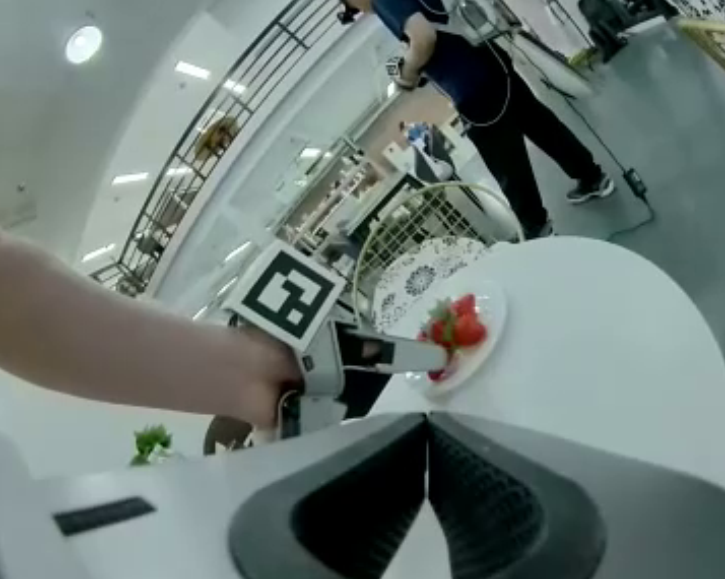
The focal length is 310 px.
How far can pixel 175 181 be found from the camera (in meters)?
5.023

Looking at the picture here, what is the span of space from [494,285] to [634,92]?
2677 mm

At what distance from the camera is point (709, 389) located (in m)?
0.093

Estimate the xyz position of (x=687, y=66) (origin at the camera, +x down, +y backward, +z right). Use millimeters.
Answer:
(-1571, -1045, 2164)

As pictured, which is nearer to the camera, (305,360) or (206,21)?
(305,360)

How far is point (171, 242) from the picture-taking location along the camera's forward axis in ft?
16.673

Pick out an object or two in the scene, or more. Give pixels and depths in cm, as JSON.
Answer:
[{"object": "plate", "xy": [474, 344], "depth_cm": 29.1}]

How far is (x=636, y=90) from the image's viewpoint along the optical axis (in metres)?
1.475

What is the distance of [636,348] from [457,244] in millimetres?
745

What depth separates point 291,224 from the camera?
16.545 feet

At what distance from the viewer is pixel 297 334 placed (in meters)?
0.224

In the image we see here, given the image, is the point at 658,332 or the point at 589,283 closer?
the point at 658,332

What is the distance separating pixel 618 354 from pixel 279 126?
196.53 inches

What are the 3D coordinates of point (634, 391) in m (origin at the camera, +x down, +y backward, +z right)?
(0.065, -0.133, 0.156)

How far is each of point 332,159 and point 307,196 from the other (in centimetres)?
69.8

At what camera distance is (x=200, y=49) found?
387.7 cm

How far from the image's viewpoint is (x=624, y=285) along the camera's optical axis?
181 millimetres

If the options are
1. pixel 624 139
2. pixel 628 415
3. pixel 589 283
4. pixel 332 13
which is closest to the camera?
pixel 628 415
